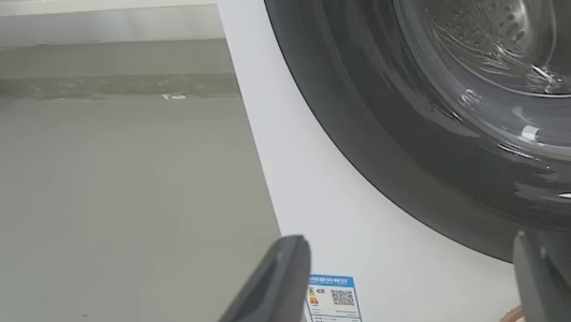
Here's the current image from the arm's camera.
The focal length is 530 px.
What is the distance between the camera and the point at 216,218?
92.1 cm.
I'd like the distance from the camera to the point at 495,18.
Its depth is about 43.6 cm.
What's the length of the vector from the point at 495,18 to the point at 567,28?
They're about 6.4 cm apart.
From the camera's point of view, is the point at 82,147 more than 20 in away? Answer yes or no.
yes
